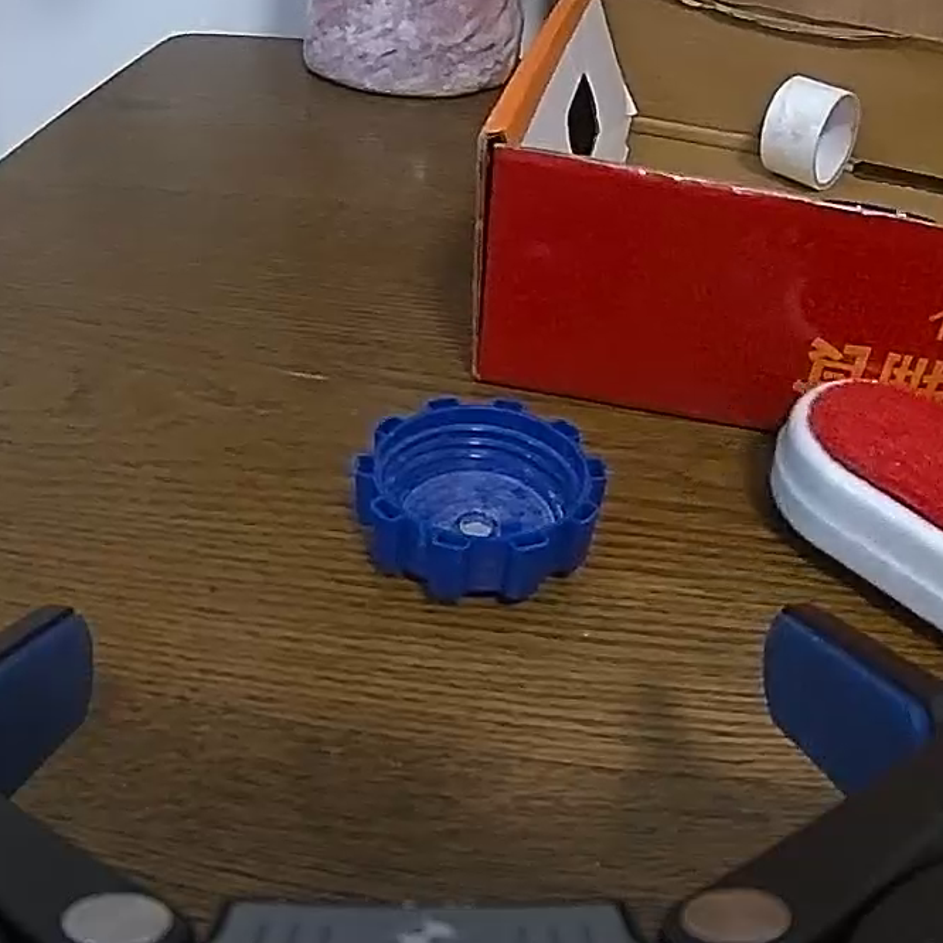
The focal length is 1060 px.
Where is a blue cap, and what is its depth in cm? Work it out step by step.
Pixel: (472, 497)
Edges: (356, 500), (602, 500)
Span in the image = 602 - 356 = 246 px
Physical span ~ 5.2 cm
Distance = focal length * physical span / span in the image = 1060 * 5.2 / 246 = 22.4 cm
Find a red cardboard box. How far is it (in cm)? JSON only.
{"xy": [644, 268], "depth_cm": 25.9}
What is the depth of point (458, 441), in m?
0.24
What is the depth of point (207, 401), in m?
0.28
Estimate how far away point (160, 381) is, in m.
0.29
